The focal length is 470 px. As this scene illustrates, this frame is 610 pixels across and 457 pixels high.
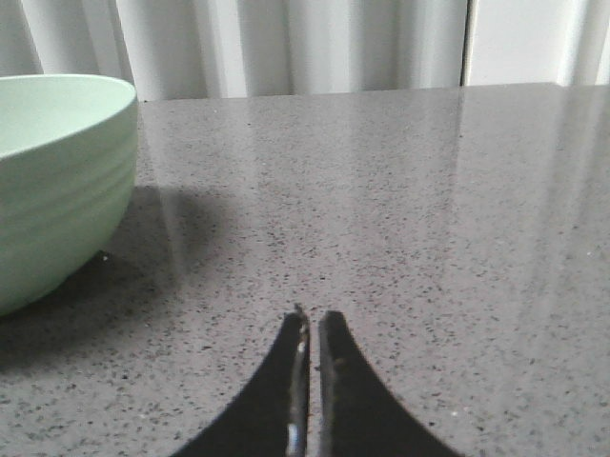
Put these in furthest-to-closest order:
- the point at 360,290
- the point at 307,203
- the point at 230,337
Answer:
the point at 307,203
the point at 360,290
the point at 230,337

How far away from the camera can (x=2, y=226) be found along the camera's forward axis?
0.600 ft

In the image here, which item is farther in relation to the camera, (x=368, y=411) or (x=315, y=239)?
(x=315, y=239)

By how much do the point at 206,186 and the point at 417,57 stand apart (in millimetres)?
374

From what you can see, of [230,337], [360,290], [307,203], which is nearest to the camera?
[230,337]

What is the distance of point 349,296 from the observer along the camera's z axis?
0.240 metres

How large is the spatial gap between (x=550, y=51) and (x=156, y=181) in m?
0.497

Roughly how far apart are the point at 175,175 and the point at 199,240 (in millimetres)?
119

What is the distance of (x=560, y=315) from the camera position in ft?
0.719

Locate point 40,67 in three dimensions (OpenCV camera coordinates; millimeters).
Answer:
(-370, -209, 649)

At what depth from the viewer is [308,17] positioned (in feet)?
1.975

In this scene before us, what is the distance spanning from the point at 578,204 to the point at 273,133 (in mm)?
286

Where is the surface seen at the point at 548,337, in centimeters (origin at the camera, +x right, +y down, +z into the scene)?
(10.5, 5.2, 20.7)

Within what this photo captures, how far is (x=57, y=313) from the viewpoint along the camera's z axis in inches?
9.41

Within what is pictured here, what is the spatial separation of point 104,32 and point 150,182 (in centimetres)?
35.4

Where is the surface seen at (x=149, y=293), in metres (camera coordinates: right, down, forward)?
(-0.085, 0.040, 0.251)

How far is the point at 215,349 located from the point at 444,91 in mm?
491

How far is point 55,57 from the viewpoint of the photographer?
630mm

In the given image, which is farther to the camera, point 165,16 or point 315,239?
point 165,16

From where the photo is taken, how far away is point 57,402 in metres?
0.189

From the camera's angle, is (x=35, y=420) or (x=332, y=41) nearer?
(x=35, y=420)

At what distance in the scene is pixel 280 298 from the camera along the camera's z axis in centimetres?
24.1

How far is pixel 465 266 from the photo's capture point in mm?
258
